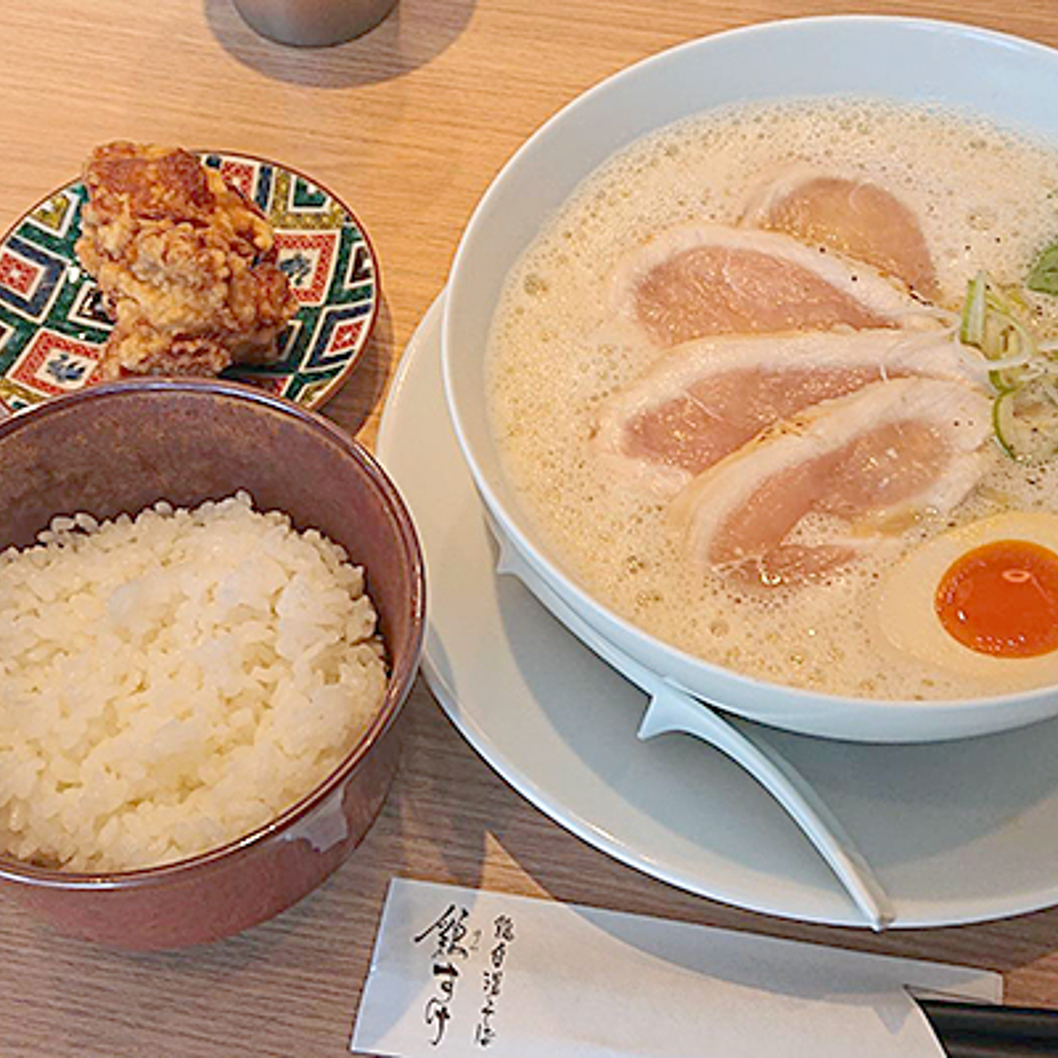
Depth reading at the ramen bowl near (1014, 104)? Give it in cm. Approx. 56.3 cm
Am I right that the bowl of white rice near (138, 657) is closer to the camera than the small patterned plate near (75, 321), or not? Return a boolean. True
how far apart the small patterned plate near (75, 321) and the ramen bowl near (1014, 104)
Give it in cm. Approx. 26.5 cm
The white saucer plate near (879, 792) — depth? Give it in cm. Approx. 47.5 cm
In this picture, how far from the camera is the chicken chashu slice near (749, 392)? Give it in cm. Approx. 51.0 cm
